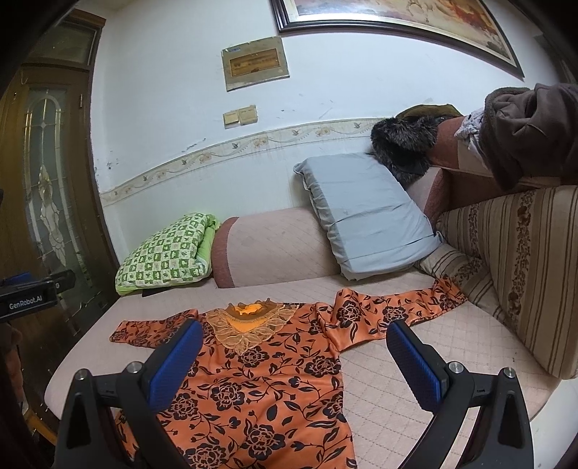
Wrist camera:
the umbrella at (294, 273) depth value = no umbrella in this image
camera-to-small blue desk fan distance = can't see any small blue desk fan
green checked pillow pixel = (162, 252)
